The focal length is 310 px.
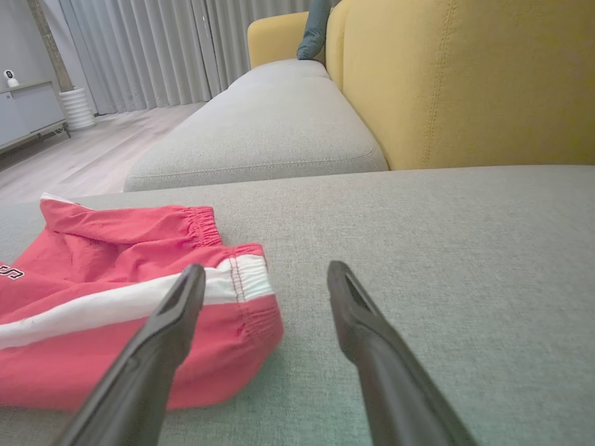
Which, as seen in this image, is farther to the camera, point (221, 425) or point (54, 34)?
point (54, 34)

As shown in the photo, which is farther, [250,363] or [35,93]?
[35,93]

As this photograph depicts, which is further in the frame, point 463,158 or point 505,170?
point 463,158

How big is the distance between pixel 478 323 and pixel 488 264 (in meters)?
0.059

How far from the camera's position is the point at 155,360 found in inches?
2.61

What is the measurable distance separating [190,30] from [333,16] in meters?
2.200

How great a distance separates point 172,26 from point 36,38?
1323 millimetres

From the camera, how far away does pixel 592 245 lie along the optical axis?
0.814 ft

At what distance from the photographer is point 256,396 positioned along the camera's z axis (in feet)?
0.506

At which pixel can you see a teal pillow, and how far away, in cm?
(314, 28), 215.9 cm

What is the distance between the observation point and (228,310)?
0.453 feet

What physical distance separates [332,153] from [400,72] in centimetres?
18.2

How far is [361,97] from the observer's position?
3.165 ft

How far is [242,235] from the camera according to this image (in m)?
0.279

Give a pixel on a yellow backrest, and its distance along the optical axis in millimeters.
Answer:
(485,81), 469 millimeters

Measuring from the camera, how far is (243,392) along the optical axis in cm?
15.6

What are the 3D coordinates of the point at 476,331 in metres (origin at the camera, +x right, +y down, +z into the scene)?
(0.103, 0.063, 0.183)

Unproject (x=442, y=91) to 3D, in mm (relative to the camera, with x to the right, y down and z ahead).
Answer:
(214, -194, 492)

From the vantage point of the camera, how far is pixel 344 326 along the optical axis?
0.085 meters

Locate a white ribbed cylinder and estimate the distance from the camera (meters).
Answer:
(77, 108), 2.860 meters
